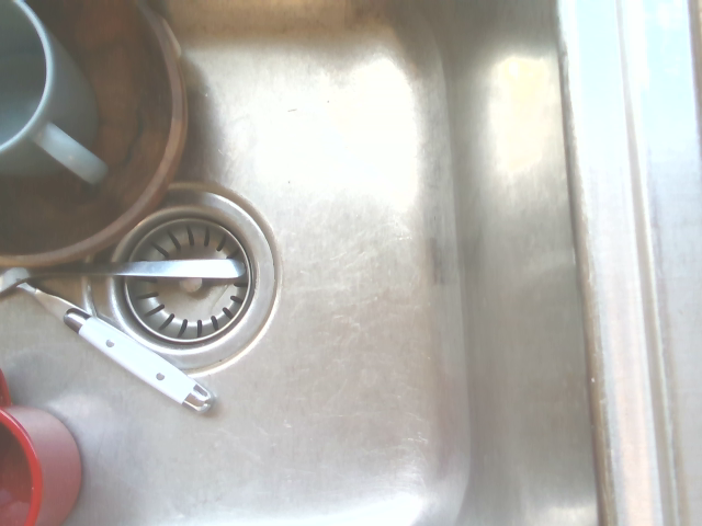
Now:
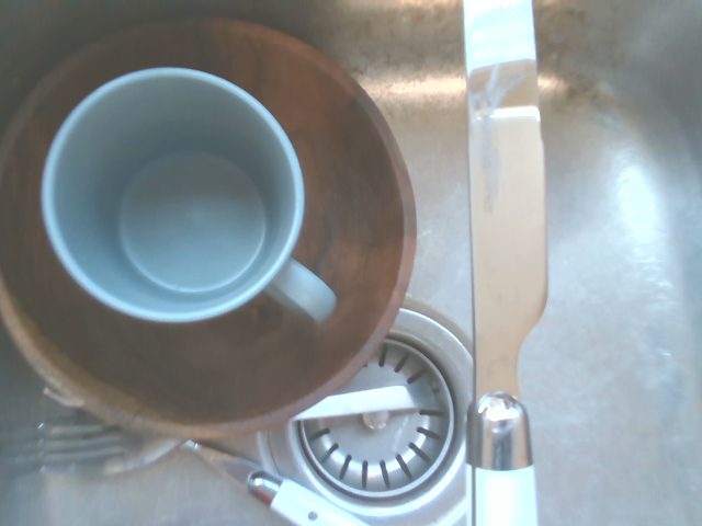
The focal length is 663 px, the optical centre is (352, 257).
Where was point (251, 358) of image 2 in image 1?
[71, 221]
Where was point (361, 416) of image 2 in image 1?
[178, 282]
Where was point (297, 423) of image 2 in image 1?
[120, 280]
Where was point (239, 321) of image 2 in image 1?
[66, 193]
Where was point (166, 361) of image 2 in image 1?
[3, 218]
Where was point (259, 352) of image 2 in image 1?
[78, 216]
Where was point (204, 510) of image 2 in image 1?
[35, 337]
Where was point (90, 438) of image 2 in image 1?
out of view
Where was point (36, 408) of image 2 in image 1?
out of view
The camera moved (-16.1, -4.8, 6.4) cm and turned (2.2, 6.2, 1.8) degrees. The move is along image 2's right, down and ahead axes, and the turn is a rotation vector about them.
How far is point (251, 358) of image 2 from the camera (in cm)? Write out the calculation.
In image 1: (71, 221)
Lens distortion: small
With the camera's turn undone = (71, 221) rotated by (-2.2, -6.2, -1.8) degrees = (-18, 256)
Disparity in x = -18 − 251 = -269 px
Pixels from centre = -18 − 352 = -370 px
Depth = (focal length × move right − pixels from centre × move ahead) ÷ disparity = (663 × (-16.1) − (-370) × 6.4) ÷ (-269) = (-10674.3 − (-2368)) ÷ (-269) = -8306.3 ÷ (-269) = 30.9 cm
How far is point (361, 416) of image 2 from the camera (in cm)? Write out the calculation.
In image 1: (178, 282)
Lens distortion: small
With the camera's turn undone = (178, 282) rotated by (-2.2, -6.2, -1.8) degrees = (100, 316)
Disparity in x = 100 − 361 = -261 px
Pixels from centre = 100 − 352 = -252 px
Depth = (focal length × move right − pixels from centre × move ahead) ÷ disparity = (663 × (-16.1) − (-252) × 6.4) ÷ (-261) = (-10674.3 − (-1612.8)) ÷ (-261) = -9061.5 ÷ (-261) = 34.7 cm
